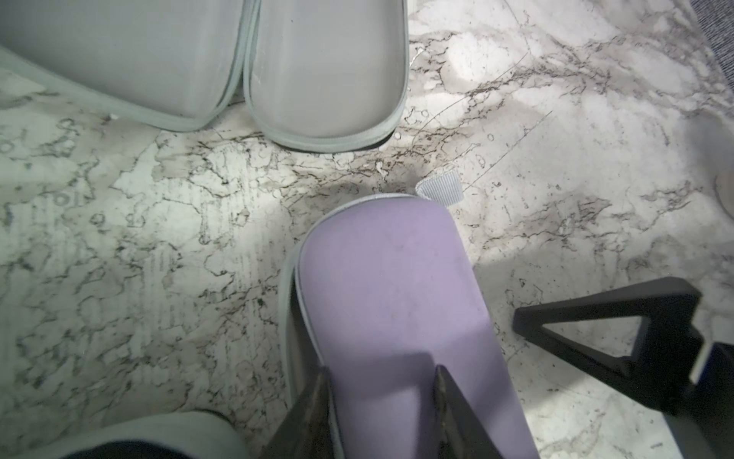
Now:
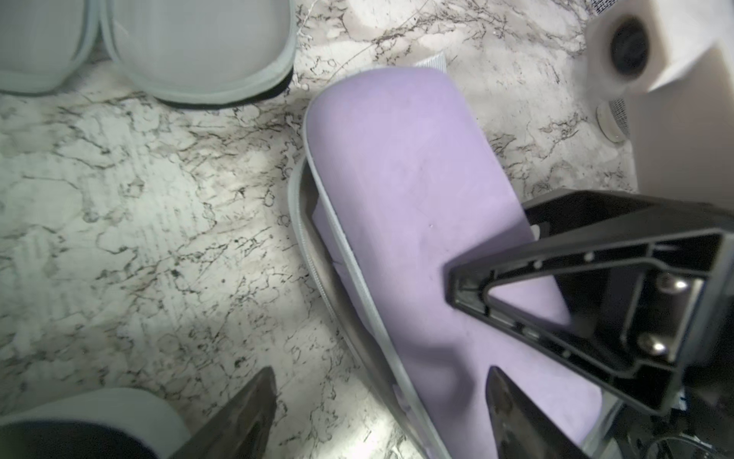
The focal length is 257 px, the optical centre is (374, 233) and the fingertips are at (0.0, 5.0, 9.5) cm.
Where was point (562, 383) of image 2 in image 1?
out of view
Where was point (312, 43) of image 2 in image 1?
[409, 94]
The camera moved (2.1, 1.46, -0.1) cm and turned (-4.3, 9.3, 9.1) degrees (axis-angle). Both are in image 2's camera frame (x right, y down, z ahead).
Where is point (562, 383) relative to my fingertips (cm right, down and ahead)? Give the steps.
In image 1: out of view, so can't triangulate
Depth by eye ≈ 10.5 cm
Right of the camera ≈ 7.7 cm
Down from the camera ≈ 5.7 cm
Offset = (right, down, depth) - fingertips = (7.7, 5.7, 10.5) - (0.0, 5.0, 9.5) = (7.7, 0.7, 1.0) cm
Between the fingers? no
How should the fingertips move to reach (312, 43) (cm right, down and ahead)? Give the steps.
In image 1: (409, 94)
Lens distortion: small
Corrected for the turn = (409, 94) rotated by (4.3, -9.3, -9.1) degrees = (343, 68)
Shift in x = 343 - 312 = 31 px
Pixels from centre = 343 - 374 = -31 px
Depth = (focal length · move right - pixels from centre · move ahead) / shift = (257 · 2.1 - (-31) · (-0.1)) / 31 = (539.7 - 3.1) / 31 = 536.6 / 31 = 17.3 cm
Right of the camera ≈ -4.2 cm
Down from the camera ≈ -12.0 cm
Offset = (right, down, depth) - fingertips = (-4.2, -12.0, 17.3) - (0.0, 5.0, 9.5) = (-4.2, -17.0, 7.8) cm
Between the fingers? no
